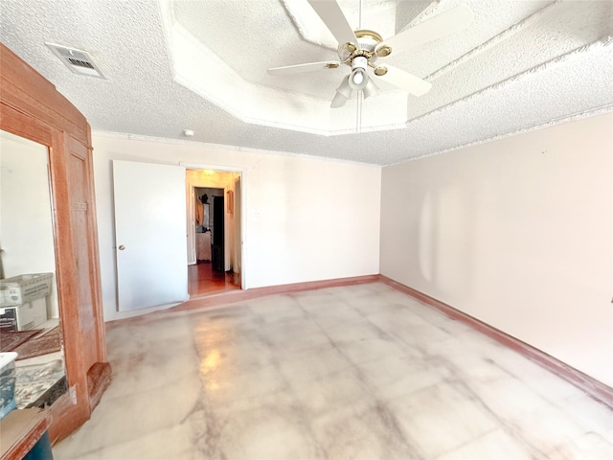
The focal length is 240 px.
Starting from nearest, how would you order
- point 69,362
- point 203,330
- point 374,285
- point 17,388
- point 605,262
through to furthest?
point 17,388
point 69,362
point 605,262
point 203,330
point 374,285

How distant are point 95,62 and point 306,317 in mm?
3149

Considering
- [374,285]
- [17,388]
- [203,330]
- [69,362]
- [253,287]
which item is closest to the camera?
[17,388]

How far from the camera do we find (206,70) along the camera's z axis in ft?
6.51

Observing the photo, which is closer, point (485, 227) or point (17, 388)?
point (17, 388)

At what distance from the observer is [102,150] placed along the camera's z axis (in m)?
2.97

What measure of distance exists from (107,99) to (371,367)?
10.9 feet

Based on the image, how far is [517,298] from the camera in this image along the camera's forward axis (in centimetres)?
268

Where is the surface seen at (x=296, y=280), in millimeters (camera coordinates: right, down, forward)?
(-175, 877, 4254)

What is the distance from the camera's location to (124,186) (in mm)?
2961

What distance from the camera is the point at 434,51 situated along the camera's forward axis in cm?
190

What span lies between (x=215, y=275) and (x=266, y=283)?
1583 millimetres

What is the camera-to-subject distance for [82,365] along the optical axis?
1658mm

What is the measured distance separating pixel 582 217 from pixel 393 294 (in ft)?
8.40

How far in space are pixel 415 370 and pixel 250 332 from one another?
179cm

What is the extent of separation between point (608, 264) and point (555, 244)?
0.38 meters

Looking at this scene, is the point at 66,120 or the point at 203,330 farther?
the point at 203,330

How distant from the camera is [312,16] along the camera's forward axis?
65.7 inches

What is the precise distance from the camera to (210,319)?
3.20 meters

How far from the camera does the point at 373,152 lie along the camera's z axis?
380cm

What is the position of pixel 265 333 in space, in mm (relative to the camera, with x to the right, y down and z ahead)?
(-482, 1220, 2889)

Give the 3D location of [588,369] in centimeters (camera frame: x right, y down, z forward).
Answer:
(246, 121, 212)

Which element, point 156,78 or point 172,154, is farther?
point 172,154
